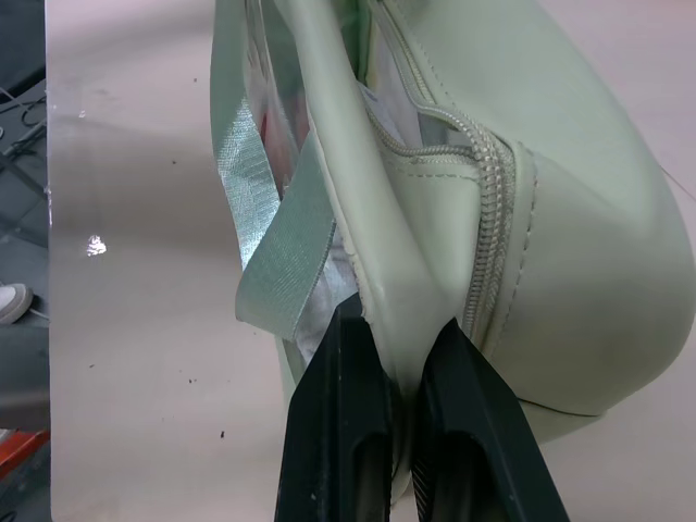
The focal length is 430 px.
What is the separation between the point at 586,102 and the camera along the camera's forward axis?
0.100 meters

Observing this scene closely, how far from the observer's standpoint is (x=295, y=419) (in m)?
0.060

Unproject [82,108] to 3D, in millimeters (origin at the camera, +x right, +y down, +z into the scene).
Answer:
(-190, -111, 308)

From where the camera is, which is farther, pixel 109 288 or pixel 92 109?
pixel 92 109

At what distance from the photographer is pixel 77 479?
0.179m

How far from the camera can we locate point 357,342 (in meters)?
0.069

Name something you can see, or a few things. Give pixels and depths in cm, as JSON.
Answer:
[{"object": "pouch", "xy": [587, 249], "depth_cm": 8.4}]

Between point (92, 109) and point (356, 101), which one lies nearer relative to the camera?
point (356, 101)

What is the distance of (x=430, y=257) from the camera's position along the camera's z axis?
3.03 inches

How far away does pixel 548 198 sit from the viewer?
3.15 inches

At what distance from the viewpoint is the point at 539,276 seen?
83 mm

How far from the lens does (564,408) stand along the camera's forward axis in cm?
11.6

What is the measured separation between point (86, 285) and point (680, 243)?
0.827ft

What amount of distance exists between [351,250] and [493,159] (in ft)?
0.105

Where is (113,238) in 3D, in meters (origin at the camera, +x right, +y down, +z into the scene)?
(-0.133, -0.013, 0.247)

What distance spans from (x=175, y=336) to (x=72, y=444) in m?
0.062

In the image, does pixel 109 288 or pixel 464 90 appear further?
pixel 109 288
